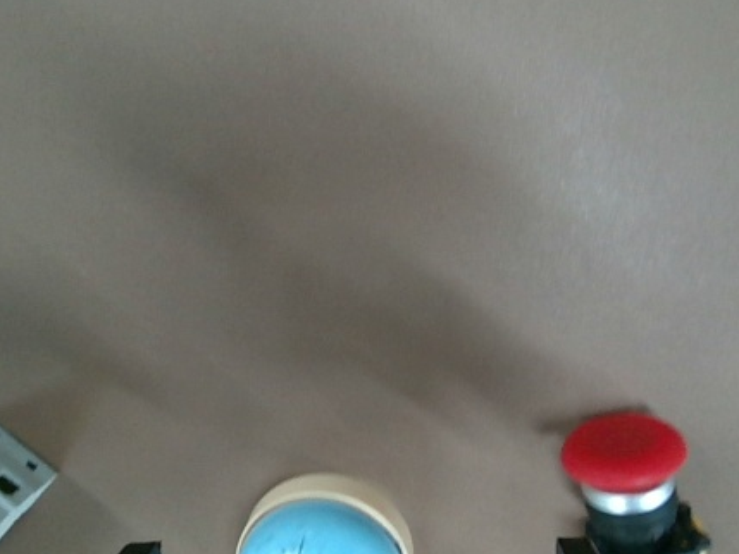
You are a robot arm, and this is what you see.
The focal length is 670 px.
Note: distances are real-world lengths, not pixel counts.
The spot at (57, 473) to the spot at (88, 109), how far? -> Roughly 13.3 centimetres.
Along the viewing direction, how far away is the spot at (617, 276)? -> Roughly 21.3 centimetres.
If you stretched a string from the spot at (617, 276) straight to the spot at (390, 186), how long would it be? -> Roughly 7.9 centimetres.
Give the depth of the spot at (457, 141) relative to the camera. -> Roughly 21.0 centimetres.
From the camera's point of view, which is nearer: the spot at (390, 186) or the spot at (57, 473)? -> The spot at (390, 186).
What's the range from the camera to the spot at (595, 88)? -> Roughly 20.3 centimetres.
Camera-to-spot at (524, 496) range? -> Roughly 23.1 centimetres.
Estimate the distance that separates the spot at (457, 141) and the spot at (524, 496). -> Roughly 12.5 centimetres.
